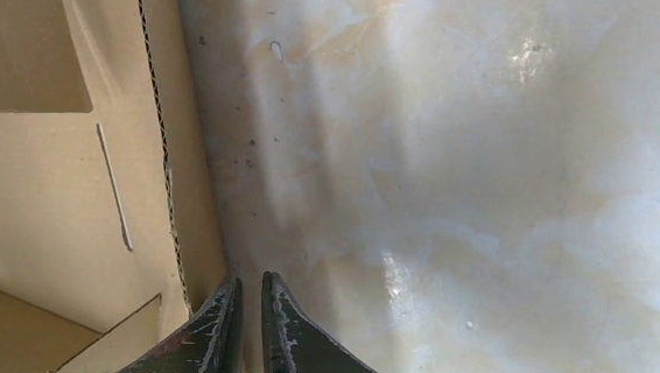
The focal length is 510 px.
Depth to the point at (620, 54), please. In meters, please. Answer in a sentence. The camera is 0.109 metres from the point at (620, 54).
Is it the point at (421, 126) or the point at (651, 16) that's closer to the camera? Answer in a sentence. Pretty sure it's the point at (651, 16).
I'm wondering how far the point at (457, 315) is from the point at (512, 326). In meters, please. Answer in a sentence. That's roughly 0.014 metres.
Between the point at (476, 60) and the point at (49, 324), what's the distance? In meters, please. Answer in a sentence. I get 0.284 metres.
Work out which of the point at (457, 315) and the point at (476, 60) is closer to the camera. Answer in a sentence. The nearer one is the point at (476, 60).
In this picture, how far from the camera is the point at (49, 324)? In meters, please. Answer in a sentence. I'd say 0.285 metres.
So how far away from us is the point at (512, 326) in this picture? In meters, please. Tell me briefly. Around 0.138 metres.
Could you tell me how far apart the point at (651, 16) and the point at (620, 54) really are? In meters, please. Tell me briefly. Somewhere around 0.008 metres.
